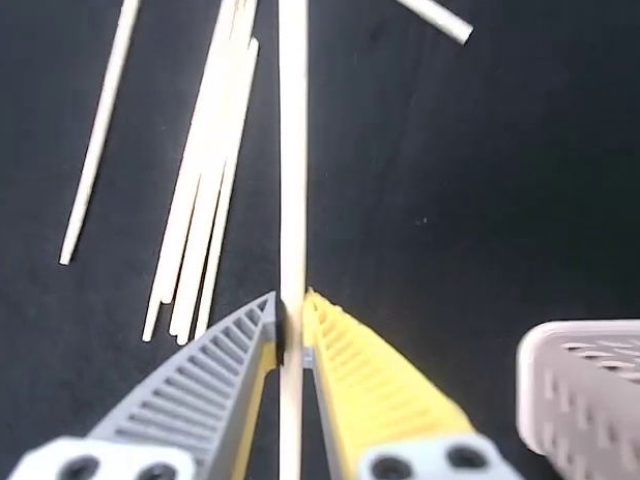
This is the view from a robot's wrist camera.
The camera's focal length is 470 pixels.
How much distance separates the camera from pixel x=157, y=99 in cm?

25.0 cm

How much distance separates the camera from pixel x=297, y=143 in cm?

12.7 cm

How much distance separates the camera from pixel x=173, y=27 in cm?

24.8 cm

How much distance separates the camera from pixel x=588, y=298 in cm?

25.0 cm

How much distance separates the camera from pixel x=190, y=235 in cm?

25.3 cm

